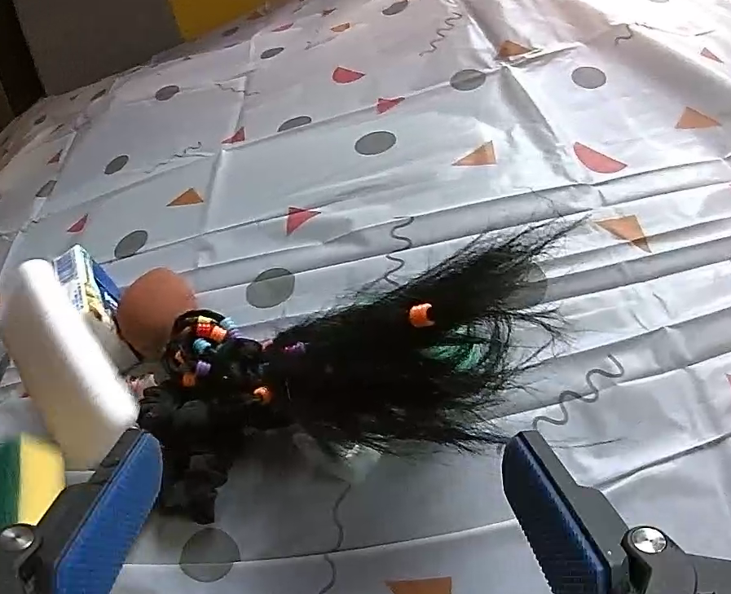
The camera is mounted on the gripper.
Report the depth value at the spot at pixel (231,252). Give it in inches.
Approximately 12.6 inches
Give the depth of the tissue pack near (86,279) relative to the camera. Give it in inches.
Approximately 10.3 inches
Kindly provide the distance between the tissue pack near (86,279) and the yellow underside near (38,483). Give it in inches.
Approximately 5.2 inches
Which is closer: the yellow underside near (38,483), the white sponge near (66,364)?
The yellow underside
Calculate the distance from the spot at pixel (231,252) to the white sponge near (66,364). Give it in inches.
Approximately 5.5 inches
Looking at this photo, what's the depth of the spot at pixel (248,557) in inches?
Approximately 7.5 inches
